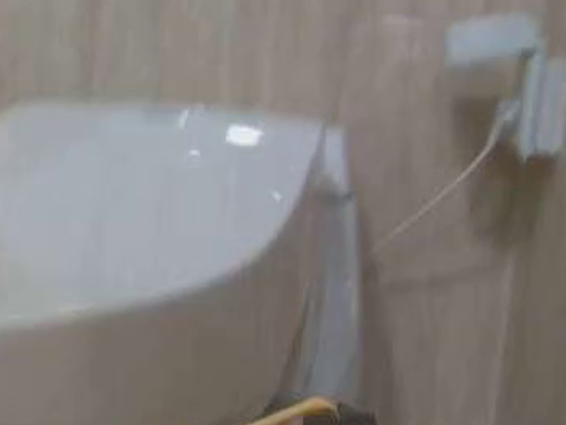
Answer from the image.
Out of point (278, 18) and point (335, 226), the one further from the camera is point (278, 18).
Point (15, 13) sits 83.9 cm from the camera.
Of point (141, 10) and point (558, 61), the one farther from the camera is point (141, 10).
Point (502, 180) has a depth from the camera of 71.4 cm.
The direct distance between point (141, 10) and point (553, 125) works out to 59.7 cm.
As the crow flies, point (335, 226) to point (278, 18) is 27.8 cm.
